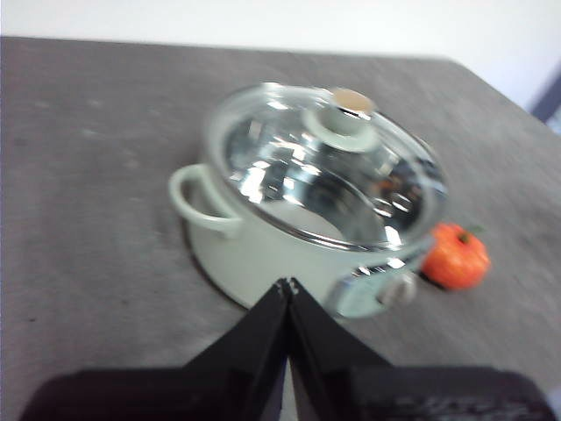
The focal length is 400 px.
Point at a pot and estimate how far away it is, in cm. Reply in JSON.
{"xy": [312, 189], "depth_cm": 50.4}
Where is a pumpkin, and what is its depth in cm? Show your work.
Position in the image: (457, 263)
Edge pixels: (442, 285), (470, 231)
Apparent size = sqrt((470 - 442)^2 + (285 - 231)^2) = 61 px
Physical size: about 7.5 cm
Distance from the camera = focal length * physical size / apparent size = 400 * 7.5 / 61 = 49.2 cm
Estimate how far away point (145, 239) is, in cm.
42.6
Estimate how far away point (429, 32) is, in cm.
105.7
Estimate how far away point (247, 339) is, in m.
0.09
